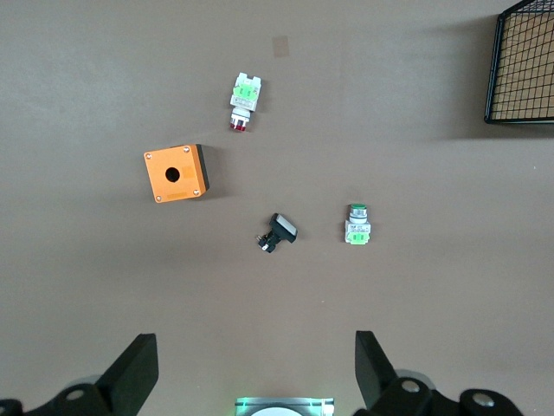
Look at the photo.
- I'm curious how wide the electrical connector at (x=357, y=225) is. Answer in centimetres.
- About 4.0 cm across.
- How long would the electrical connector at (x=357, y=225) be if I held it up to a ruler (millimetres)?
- About 68 mm.
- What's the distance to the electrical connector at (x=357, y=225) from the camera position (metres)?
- 0.554 m.
